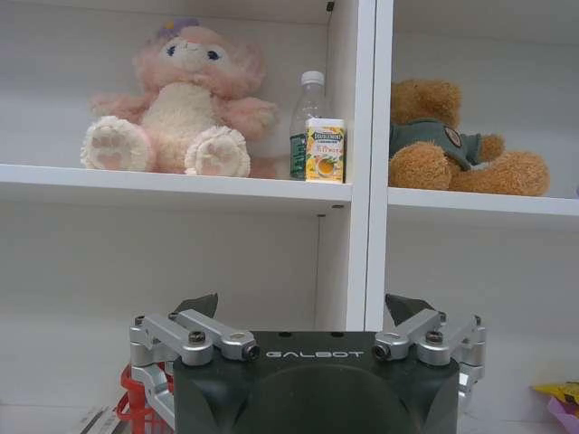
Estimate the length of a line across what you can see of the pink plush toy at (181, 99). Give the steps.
Physical size ≈ 22.0 cm
Edge pixels: (114, 95), (274, 105)
Apparent size = √((274 − 114)² + (105 − 95)²) = 160 px
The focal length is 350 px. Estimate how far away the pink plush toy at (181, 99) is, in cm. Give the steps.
Distance from the camera = focal length × physical size ÷ apparent size = 350 × 22.0 ÷ 160 = 48.1 cm
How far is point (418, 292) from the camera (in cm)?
60.5
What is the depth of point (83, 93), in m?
0.596
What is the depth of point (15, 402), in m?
0.557
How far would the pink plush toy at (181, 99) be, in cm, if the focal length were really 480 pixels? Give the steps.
Distance from the camera = focal length × physical size ÷ apparent size = 480 × 22.0 ÷ 160 = 66.0 cm
